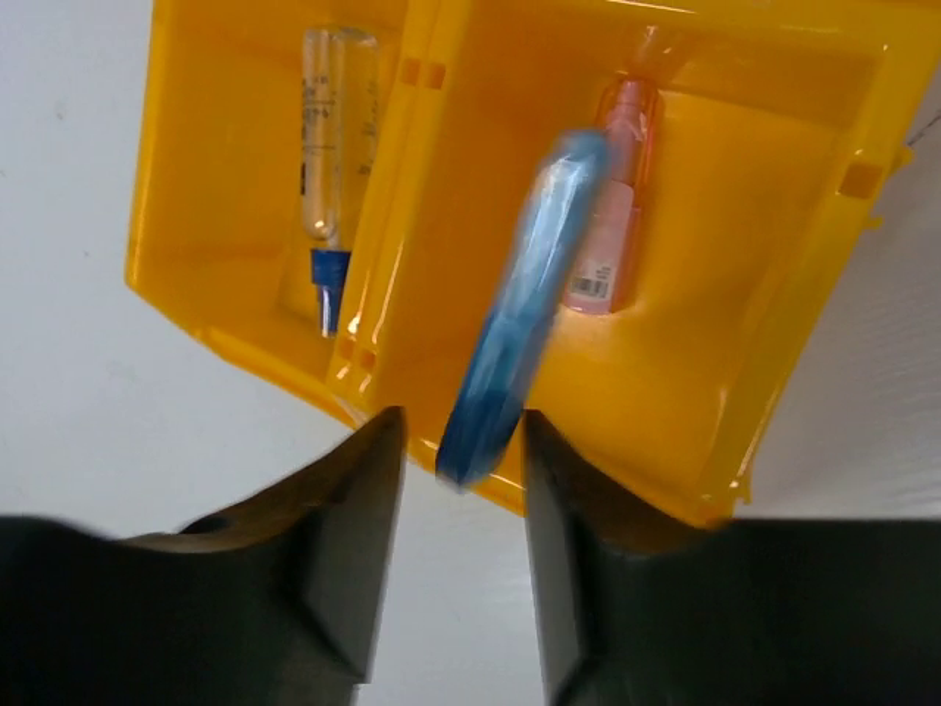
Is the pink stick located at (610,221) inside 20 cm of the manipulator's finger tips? yes
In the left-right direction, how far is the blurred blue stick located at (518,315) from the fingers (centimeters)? right: 1.3
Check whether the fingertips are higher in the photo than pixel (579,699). yes
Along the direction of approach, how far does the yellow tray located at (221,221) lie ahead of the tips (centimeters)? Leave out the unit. 12.2
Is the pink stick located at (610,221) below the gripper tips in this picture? no
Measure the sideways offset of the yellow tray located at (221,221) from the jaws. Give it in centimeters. left: 11.0
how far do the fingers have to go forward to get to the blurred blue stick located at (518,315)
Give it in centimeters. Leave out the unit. 0.6
